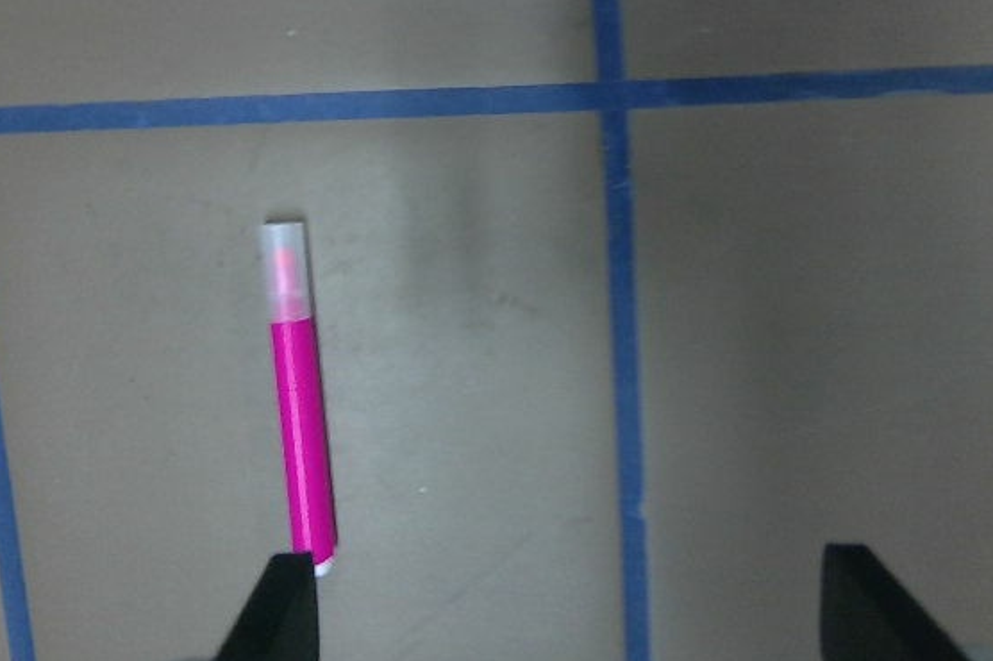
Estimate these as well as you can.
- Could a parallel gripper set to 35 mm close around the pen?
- yes
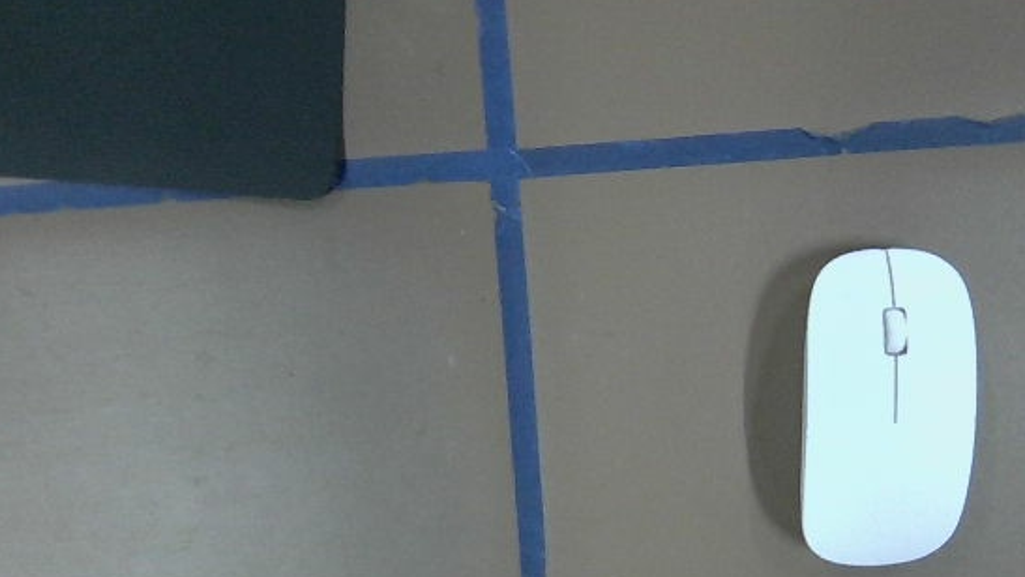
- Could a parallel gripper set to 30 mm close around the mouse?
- no
